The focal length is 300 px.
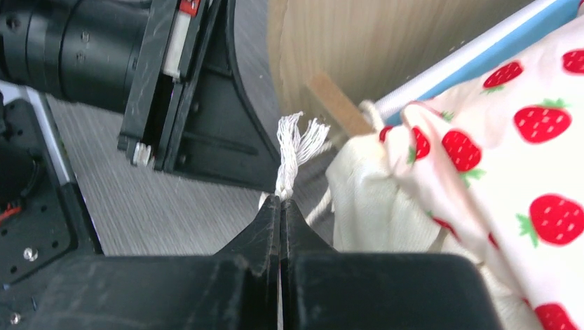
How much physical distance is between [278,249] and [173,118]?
9.9cm

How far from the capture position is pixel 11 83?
0.472 ft

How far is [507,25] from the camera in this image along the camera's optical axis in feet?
0.615

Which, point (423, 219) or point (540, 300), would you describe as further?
point (423, 219)

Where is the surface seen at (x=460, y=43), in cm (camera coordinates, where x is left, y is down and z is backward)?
(-13.7, -9.9, -24.6)

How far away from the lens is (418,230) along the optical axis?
5.13 inches

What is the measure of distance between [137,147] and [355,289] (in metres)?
0.133

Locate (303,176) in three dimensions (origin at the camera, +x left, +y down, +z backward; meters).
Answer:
(-0.011, 0.010, -0.278)

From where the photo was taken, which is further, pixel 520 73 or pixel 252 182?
pixel 252 182

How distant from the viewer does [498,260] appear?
0.110 meters

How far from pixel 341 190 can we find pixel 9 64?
0.166 meters

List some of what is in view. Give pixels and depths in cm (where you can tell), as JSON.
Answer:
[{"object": "bedding", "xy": [526, 123], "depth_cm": 10.8}, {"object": "white frayed tie cord", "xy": [296, 144]}]

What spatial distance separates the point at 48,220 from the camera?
27.7 cm

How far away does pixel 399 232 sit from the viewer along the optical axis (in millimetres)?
136

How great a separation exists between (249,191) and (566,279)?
223 millimetres

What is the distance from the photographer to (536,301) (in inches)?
3.82

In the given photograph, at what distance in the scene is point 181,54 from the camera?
5.68 inches
